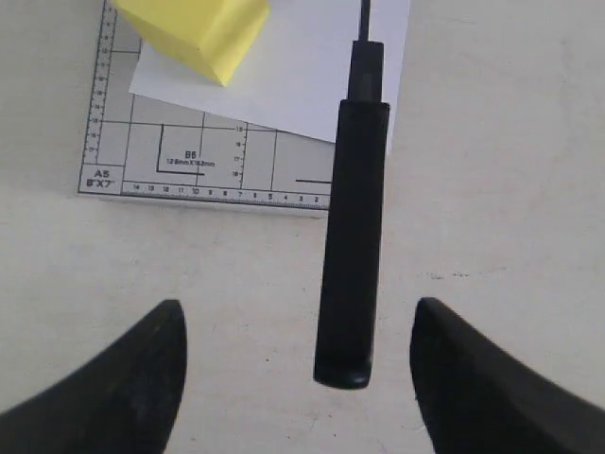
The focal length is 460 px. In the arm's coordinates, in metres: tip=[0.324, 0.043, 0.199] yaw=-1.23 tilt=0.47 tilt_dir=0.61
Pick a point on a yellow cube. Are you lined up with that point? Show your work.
Yellow cube: pixel (209, 35)
Where the gripper would land: (308, 316)
Gap right in the picture ≈ -0.066 m
Gap up in the picture ≈ 0.139 m
Picture right, in the arm's axes = (cos(yaw), sin(yaw)) = (cos(-1.23), sin(-1.23)) = (0.334, -0.942)
Picture up, in the arm's axes = (-sin(yaw), cos(yaw)) = (0.942, 0.334)
Move = gap right × picture right + gap up × picture up = -0.066 × (0.334, -0.942) + 0.139 × (0.942, 0.334) = (0.109, 0.109) m
Goal = tip + move = (0.324, 0.043) + (0.109, 0.109) = (0.433, 0.152) m
Distance to move = √(0.109² + 0.109²) = 0.154 m
Lined up (within 0.02 m)? 0.154 ≥ 0.02, so no
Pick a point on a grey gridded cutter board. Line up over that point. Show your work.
Grey gridded cutter board: pixel (149, 148)
Where the gripper would land: (308, 316)
Gap right in the picture ≈ -0.125 m
Gap up in the picture ≈ 0.089 m
Picture right, in the arm's axes = (cos(yaw), sin(yaw)) = (cos(-1.23), sin(-1.23)) = (0.334, -0.942)
Picture up, in the arm's axes = (-sin(yaw), cos(yaw)) = (0.942, 0.334)
Move = gap right × picture right + gap up × picture up = -0.125 × (0.334, -0.942) + 0.089 × (0.942, 0.334) = (0.042, 0.147) m
Goal = tip + move = (0.324, 0.043) + (0.042, 0.147) = (0.366, 0.190) m
Distance to move = √(0.042² + 0.147²) = 0.153 m
Lined up to begin with (within 0.02 m)? 0.153 ≥ 0.02, so no
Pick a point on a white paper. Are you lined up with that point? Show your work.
White paper: pixel (288, 84)
Where the gripper would land: (308, 316)
Gap right in the picture ≈ -0.030 m
Gap up in the picture ≈ 0.132 m
Picture right, in the arm's axes = (cos(yaw), sin(yaw)) = (cos(-1.23), sin(-1.23)) = (0.334, -0.942)
Picture up, in the arm's axes = (-sin(yaw), cos(yaw)) = (0.942, 0.334)
Move = gap right × picture right + gap up × picture up = -0.030 × (0.334, -0.942) + 0.132 × (0.942, 0.334) = (0.114, 0.072) m
Goal = tip + move = (0.324, 0.043) + (0.114, 0.072) = (0.438, 0.115) m
Distance to move = √(0.114² + 0.072²) = 0.135 m
Lined up (within 0.02 m)? 0.135 ≥ 0.02, so no
